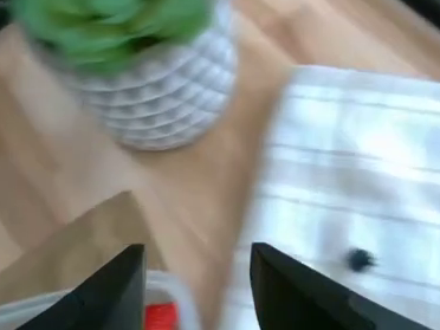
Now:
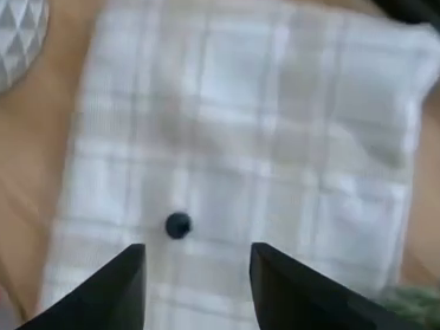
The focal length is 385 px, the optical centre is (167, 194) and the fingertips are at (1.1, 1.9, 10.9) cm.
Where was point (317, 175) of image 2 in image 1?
out of view
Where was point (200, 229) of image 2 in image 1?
[377, 267]
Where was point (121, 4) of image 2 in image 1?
[306, 80]
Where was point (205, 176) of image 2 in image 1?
[380, 221]
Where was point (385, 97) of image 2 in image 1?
out of view
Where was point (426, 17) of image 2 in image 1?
out of view
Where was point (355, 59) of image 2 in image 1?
out of view
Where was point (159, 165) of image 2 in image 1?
[337, 209]
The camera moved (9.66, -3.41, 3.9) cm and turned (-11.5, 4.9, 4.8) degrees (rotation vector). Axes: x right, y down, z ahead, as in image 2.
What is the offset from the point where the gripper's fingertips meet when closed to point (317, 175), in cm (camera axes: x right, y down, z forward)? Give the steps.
Match in image 1: out of view, so can't triangulate
Depth ≈ 21.4 cm
Right of the camera = (x - centre x) × depth / focal length = (317 - 167) × 21.4 / 385 = 8.3 cm
Down from the camera = (y - centre y) × depth / focal length = (175 - 194) × 21.4 / 385 = -1.1 cm
Offset = (right, down, depth) - fingertips = (8.3, -1.1, 21.4) - (1.1, 1.9, 10.9) = (7.2, -3.0, 10.5) cm
If I closed now, would that point be between the fingertips? no
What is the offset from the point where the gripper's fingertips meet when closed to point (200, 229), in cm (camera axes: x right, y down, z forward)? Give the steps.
Match in image 1: (377, 267)
Lens distortion: small
Without the rotation = (377, 267) rotated by (11.5, -4.9, -4.8) degrees = (336, 172)
Parallax in x = 336 - 200 = 136 px
Pixels from centre = 336 - 167 = 169 px
Depth = (focal length × move right - pixels from centre × move ahead) / parallax = (385 × 9.66 - 169 × 3.9) / 136 = (3719.1 - 659.1) / 136 = 3060 / 136 = 22.5 cm
Right of the camera = (x - centre x) × depth / focal length = (200 - 167) × 22.5 / 385 = 1.9 cm
Down from the camera = (y - centre y) × depth / focal length = (229 - 194) × 22.5 / 385 = 2.0 cm
Offset = (right, down, depth) - fingertips = (1.9, 2.0, 22.5) - (1.1, 1.9, 10.9) = (0.8, 0.1, 11.6) cm
If I closed now, would that point be between the fingertips? no
